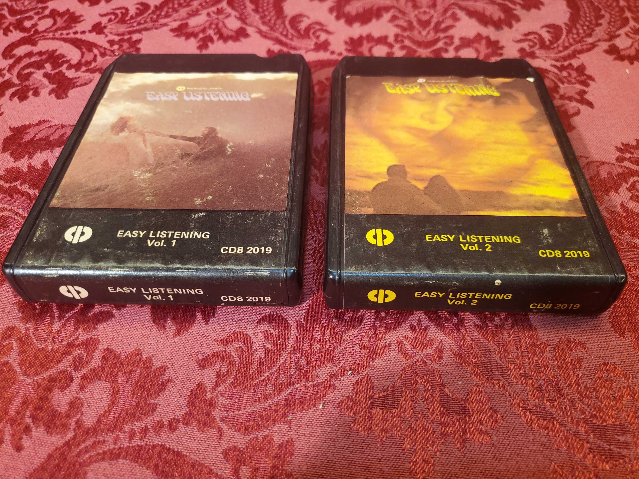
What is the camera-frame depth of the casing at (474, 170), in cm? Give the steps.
Opposite edges: (324, 271), (625, 271)
Physical size across the view ~ 13.3 cm
Size in pixels = 625 - 324 = 301 px
Focal length ~ 480 px
Distance from the camera = focal length * physical size / size in pixels = 480 * 13.3 / 301 = 21.2 cm
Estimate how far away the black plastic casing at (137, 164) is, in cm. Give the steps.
Opposite edges: (1, 266), (302, 265)
Physical size across the view ~ 13.3 cm
Size in pixels = sqrt((302 - 1)**2 + (266 - 265)**2) = 301 px
Distance from the camera = focal length * physical size / size in pixels = 480 * 13.3 / 301 = 21.2 cm
